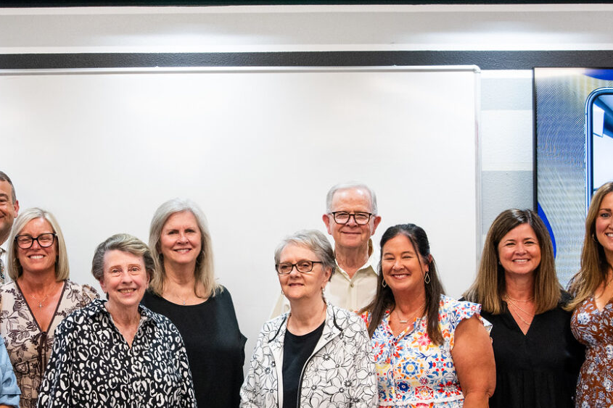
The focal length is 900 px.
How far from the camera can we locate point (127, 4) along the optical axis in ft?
12.9

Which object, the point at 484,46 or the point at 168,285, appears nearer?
the point at 168,285

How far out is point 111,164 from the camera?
12.6 ft

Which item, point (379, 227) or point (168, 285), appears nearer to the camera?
point (168, 285)

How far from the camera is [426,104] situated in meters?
4.05

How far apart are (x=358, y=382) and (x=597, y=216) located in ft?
3.63

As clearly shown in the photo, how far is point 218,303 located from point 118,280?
0.52 meters

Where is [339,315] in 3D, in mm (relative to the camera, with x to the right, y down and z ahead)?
(110, 381, 3060)

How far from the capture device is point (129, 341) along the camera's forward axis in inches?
113

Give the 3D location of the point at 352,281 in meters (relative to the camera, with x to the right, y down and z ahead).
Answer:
(0.17, 0.31, 3.53)

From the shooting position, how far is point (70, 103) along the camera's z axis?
12.6 feet

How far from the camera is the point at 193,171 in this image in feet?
12.8

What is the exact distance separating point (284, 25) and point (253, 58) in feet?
0.65

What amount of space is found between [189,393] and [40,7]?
1923 millimetres

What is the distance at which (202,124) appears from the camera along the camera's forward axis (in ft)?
12.9

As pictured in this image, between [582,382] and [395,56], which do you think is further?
[395,56]

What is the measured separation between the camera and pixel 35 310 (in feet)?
10.2

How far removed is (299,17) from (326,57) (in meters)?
0.21

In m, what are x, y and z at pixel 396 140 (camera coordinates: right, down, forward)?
(0.38, -0.26, 4.02)

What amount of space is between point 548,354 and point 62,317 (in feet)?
5.70

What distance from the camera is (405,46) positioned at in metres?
4.11
